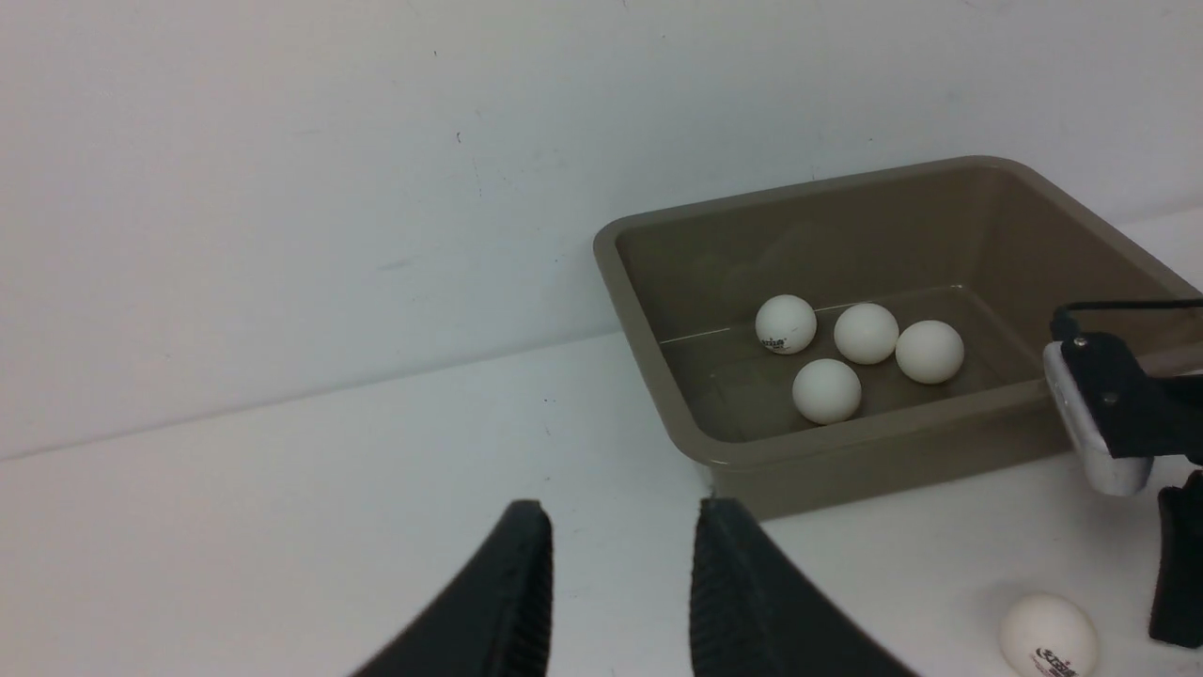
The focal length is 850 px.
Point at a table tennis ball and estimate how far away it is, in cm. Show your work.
Position in the image: (787, 322)
Edge pixels: (760, 307), (810, 341)
Apparent size = √((810 − 760)² + (341 − 307)²) = 60 px
Physical size ≈ 3.9 cm
Depth = focal length × physical size / apparent size = 850 × 3.9 / 60 = 55.2 cm
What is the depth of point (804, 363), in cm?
56.8
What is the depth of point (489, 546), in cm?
10.0
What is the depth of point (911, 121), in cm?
56.7
